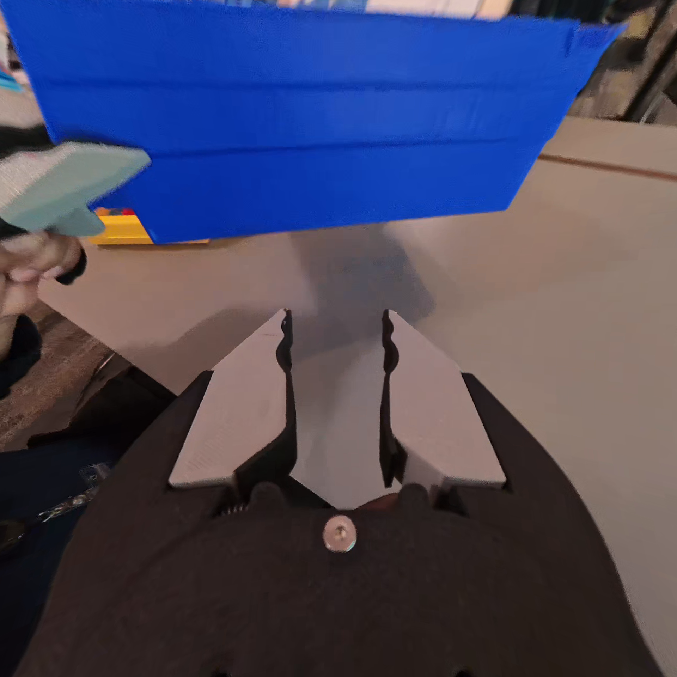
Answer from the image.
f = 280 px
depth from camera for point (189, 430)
2.8 in

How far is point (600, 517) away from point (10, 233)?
14.9 in

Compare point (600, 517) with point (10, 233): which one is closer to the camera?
Point (10, 233)

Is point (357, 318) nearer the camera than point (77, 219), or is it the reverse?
Point (77, 219)

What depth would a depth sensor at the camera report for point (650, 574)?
7.1 in

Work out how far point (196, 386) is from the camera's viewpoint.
3.4 in

